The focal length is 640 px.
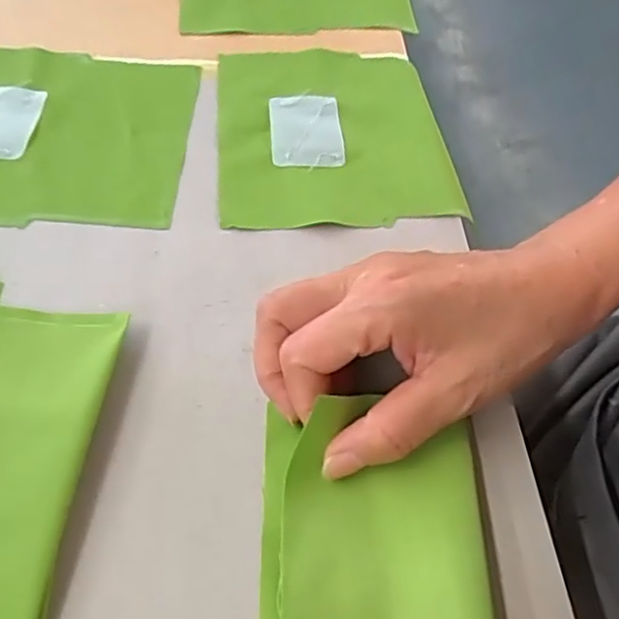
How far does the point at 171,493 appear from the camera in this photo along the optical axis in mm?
259

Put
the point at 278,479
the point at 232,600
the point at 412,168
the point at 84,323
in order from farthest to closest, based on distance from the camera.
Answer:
the point at 412,168 > the point at 84,323 > the point at 278,479 > the point at 232,600

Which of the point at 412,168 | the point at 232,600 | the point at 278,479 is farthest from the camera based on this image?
the point at 412,168

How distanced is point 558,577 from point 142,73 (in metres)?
0.358

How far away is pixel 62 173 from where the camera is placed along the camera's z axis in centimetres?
34.8

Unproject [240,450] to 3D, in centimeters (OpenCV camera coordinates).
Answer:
(-3.0, 6.1, 27.3)

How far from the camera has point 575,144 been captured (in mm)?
1580

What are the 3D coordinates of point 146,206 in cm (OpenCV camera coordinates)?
(-8.8, -5.5, 34.2)

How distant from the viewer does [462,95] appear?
5.334 feet

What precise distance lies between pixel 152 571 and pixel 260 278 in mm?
146

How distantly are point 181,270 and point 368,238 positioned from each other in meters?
0.101

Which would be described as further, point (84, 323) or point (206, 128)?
point (206, 128)

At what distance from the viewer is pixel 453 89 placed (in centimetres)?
162.2

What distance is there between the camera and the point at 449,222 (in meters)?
0.353

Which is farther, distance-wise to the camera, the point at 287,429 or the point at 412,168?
the point at 412,168

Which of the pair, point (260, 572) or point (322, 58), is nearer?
point (260, 572)

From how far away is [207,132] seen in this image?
1.265 ft

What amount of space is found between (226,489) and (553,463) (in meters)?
0.229

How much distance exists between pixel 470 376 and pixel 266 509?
0.314 ft

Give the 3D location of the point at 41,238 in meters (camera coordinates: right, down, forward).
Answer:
(-0.140, -0.037, 0.325)

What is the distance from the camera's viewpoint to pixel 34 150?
0.358m

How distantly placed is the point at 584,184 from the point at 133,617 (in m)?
1.626

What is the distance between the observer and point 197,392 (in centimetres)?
28.3
